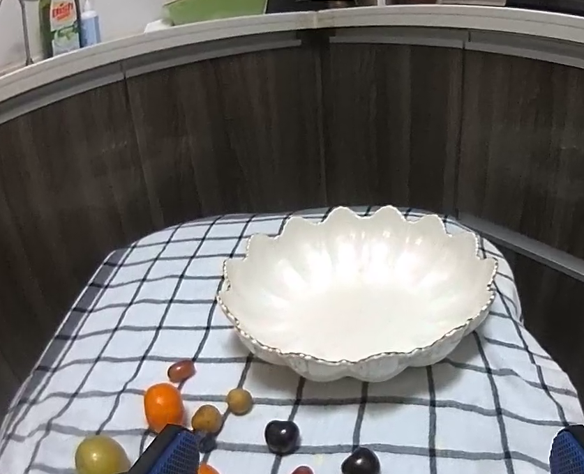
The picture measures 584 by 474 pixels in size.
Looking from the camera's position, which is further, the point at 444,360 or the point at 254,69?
the point at 254,69

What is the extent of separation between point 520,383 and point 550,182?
1.316 feet

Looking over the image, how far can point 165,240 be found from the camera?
67.9 centimetres

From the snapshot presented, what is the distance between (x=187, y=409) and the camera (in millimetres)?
370

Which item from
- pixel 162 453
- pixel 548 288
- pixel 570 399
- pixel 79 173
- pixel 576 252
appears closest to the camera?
pixel 162 453

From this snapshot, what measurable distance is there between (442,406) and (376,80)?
2.220 feet

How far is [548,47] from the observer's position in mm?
511

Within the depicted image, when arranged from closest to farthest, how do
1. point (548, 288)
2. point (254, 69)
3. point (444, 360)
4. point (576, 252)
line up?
point (444, 360), point (576, 252), point (548, 288), point (254, 69)

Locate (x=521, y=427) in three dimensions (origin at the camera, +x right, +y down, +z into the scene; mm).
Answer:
(180, 151, 282)

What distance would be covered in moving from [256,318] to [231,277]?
0.05 m

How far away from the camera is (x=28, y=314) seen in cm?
70.9

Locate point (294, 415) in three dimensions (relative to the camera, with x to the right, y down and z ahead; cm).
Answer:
(-0.2, 15.3, 35.1)

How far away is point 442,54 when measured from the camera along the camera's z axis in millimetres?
674

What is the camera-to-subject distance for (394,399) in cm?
34.7

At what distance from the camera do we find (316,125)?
1.00 metres

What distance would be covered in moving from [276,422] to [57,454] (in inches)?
8.73

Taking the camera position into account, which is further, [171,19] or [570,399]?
[171,19]

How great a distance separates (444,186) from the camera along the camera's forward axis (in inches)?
30.46

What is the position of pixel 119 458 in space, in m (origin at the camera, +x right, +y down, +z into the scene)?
(-0.146, 0.167, 0.291)

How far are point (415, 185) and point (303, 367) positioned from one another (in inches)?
23.40

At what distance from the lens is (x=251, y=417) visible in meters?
0.35

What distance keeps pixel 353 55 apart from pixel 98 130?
0.52 m

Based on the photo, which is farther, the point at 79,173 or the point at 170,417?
the point at 79,173
